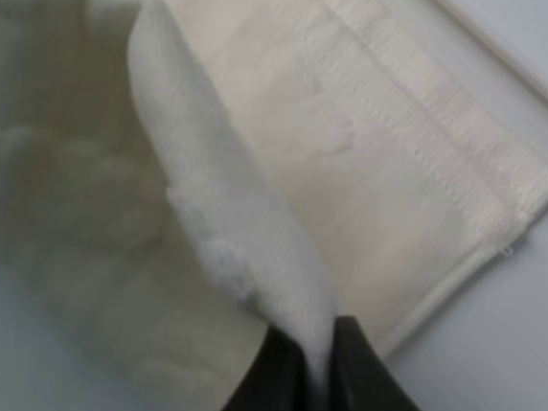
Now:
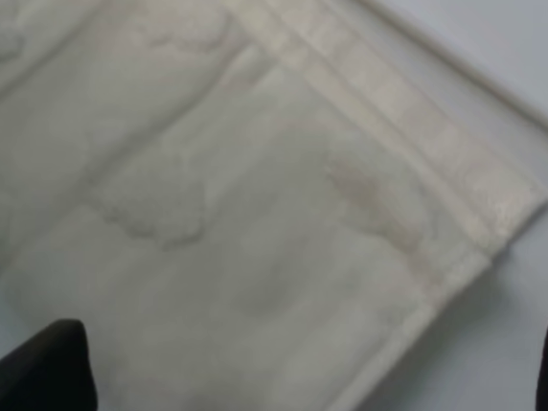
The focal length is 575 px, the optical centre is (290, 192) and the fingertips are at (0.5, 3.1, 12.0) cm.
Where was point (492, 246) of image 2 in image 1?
[513, 231]
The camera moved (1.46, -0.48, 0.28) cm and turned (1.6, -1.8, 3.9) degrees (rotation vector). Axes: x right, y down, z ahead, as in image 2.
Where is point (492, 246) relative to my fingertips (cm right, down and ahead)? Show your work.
Match in image 1: (513, 231)
Lens distortion: small
Corrected for the turn = (513, 231) rotated by (-1.6, 1.8, -3.9) degrees = (537, 232)
Parallax in x = 537 - 492 = 45 px
Pixels from centre = 537 - 290 = 247 px
Depth = (focal length × move right - pixels from centre × move ahead) / parallax = (575 × 1.46 - 247 × 0.28) / 45 = (839.5 - 69.16) / 45 = 770.34 / 45 = 17.1 cm
Right of the camera = (x - centre x) × depth / focal length = (492 - 290) × 17.1 / 575 = 6.0 cm
Down from the camera = (y - centre y) × depth / focal length = (246 - 192) × 17.1 / 575 = 1.6 cm
From the fingertips = (right, down, depth) - fingertips = (6.0, 1.6, 17.1) - (0.5, 3.1, 12.0) = (5.5, -1.5, 5.1) cm
Between the fingers? no
